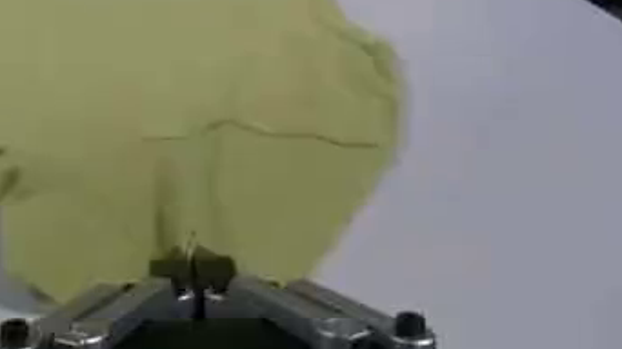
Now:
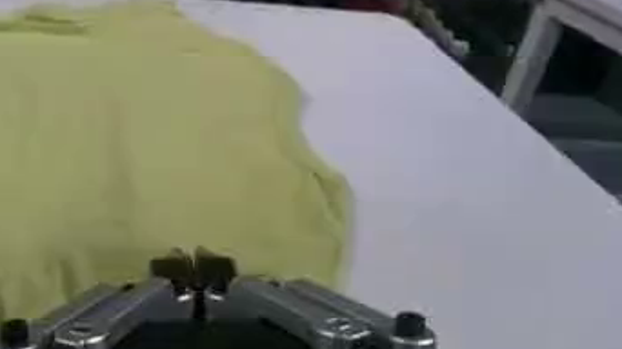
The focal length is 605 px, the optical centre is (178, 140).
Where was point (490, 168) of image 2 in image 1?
[547, 37]
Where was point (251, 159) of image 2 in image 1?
[286, 36]
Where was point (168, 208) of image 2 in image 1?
[199, 84]
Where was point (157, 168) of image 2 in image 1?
[184, 48]
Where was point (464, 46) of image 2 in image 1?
out of view
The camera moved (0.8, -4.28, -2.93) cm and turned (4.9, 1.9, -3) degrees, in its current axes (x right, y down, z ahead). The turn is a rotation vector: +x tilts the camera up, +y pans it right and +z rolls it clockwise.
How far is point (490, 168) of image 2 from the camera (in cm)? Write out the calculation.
Same point in image 1: (547, 37)
Lens distortion: small
Corrected for the turn = (547, 37) rotated by (-4.9, -1.9, 3) degrees = (520, 109)
Parallax in y = 109 - 168 = -59 px
Pixels from centre = 109 - 140 = -31 px
Depth = (focal length × move down - pixels from centre × move ahead) / parallax = (605 × (-4.28) - (-31) × (-2.93)) / (-59) = (-2589.4 - 90.83) / (-59) = -2680.23 / (-59) = 45.4 cm
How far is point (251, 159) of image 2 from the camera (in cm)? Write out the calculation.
Same point in image 1: (286, 36)
Lens distortion: small
Corrected for the turn = (286, 36) rotated by (-4.9, -1.9, 3) degrees = (268, 94)
Parallax in y = 94 - 159 = -65 px
Pixels from centre = 94 - 140 = -46 px
Depth = (focal length × move down - pixels from centre × move ahead) / parallax = (605 × (-4.28) - (-46) × (-2.93)) / (-65) = (-2589.4 - 134.78) / (-65) = -2724.18 / (-65) = 41.9 cm
